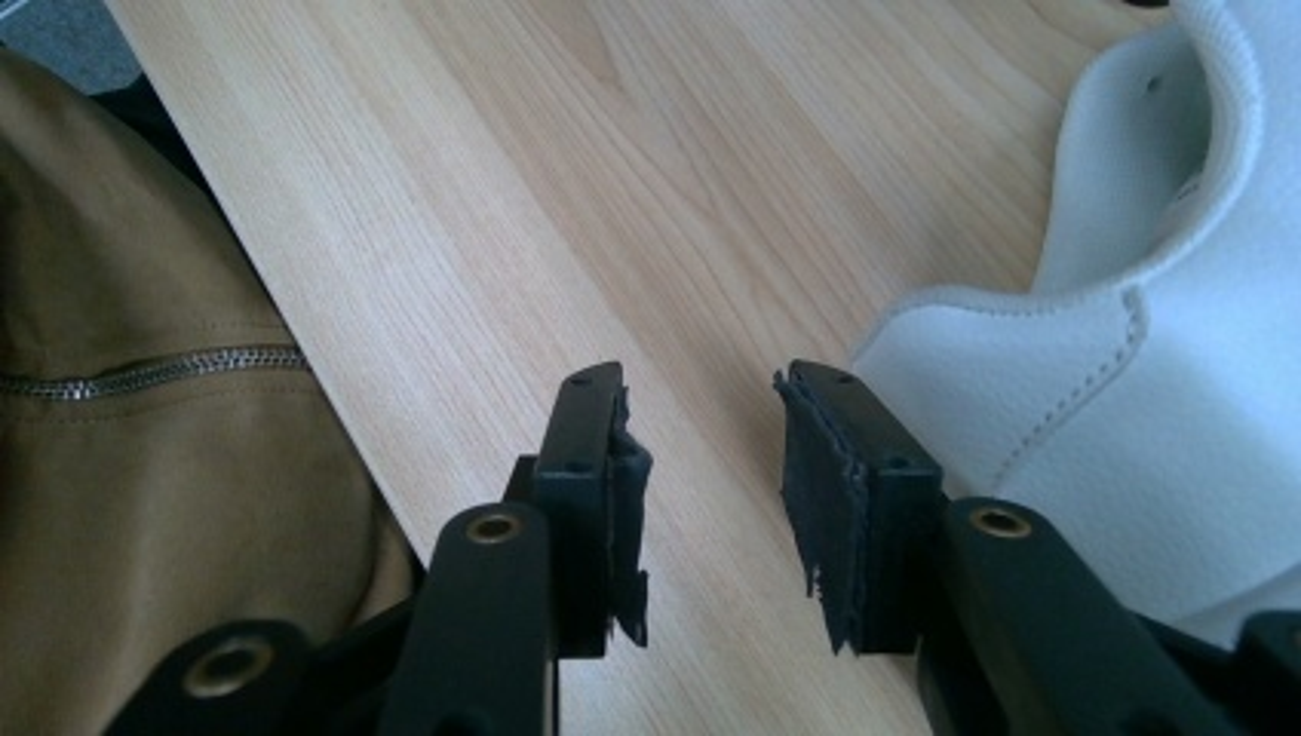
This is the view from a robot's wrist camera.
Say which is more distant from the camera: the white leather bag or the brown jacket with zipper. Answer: brown jacket with zipper
